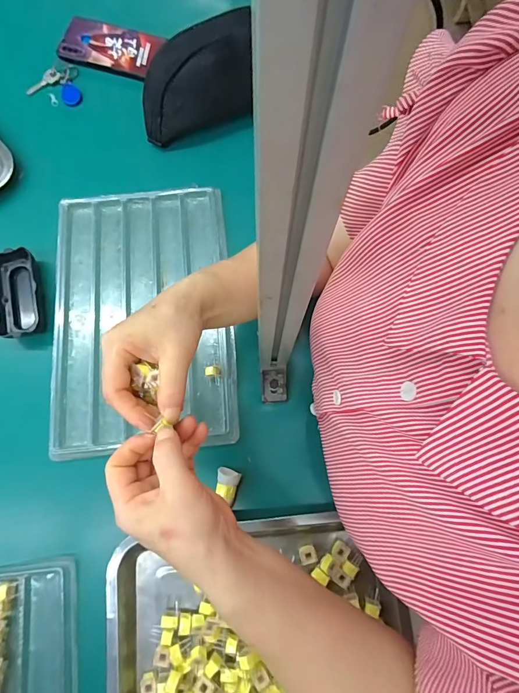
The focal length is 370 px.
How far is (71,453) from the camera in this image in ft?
1.314

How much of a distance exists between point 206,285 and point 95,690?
504mm

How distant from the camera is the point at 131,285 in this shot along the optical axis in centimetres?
46.0

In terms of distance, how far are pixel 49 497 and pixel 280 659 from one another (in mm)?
444

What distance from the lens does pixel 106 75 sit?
526 mm

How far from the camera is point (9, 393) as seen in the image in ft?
1.886

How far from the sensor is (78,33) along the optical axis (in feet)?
1.750

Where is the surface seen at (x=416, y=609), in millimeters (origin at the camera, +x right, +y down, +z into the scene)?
(102, 170, 237)

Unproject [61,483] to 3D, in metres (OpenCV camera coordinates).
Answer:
(-0.302, 0.208, 0.560)

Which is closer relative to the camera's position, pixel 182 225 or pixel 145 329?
pixel 145 329

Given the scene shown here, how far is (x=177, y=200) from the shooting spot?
1.572ft

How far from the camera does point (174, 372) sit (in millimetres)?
272

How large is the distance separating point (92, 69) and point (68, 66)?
3.6 cm

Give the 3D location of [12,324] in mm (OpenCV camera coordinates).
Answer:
(-294, -26, 437)

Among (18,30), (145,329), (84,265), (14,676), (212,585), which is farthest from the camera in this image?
(18,30)

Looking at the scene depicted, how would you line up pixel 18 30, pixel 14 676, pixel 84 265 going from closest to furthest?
1. pixel 14 676
2. pixel 84 265
3. pixel 18 30

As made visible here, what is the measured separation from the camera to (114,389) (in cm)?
26.5

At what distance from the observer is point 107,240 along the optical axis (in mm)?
478

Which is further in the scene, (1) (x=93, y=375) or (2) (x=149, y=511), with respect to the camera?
(1) (x=93, y=375)

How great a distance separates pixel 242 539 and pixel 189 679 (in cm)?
20.3

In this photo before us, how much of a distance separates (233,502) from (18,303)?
356mm

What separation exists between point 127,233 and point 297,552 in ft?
1.396

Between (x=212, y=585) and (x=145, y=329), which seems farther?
(x=145, y=329)
